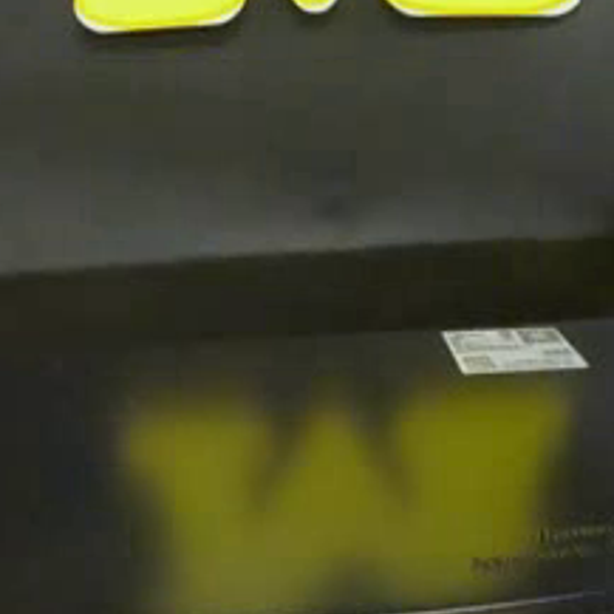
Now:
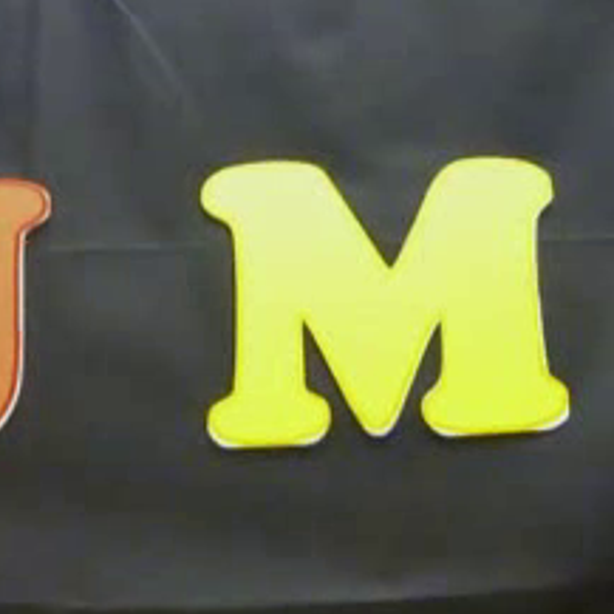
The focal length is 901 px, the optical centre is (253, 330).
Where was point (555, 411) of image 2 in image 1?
out of view
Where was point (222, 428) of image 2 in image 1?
[95, 7]
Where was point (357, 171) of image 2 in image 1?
out of view
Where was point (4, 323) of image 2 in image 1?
out of view
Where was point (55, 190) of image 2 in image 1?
out of view
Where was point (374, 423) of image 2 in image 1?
out of view
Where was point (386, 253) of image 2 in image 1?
out of view
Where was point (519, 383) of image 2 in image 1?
out of view
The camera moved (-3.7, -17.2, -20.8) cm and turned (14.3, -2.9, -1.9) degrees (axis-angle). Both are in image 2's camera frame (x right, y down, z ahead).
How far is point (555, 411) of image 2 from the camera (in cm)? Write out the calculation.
Match in image 1: out of view, so can't triangulate
Depth by eye ≈ 74.4 cm
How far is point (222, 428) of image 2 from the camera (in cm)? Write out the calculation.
Match in image 1: (95, 7)
Lens distortion: too large to triangulate
Depth by eye ≈ 73.9 cm
